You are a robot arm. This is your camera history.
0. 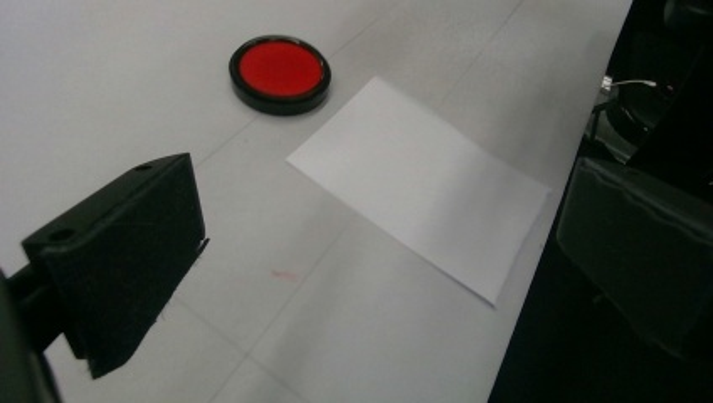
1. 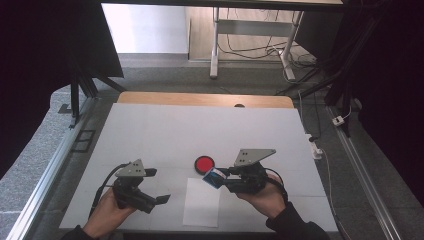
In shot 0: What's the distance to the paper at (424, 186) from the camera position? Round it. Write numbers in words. Twenty-four centimetres
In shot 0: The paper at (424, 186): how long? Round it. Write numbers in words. Fifteen centimetres
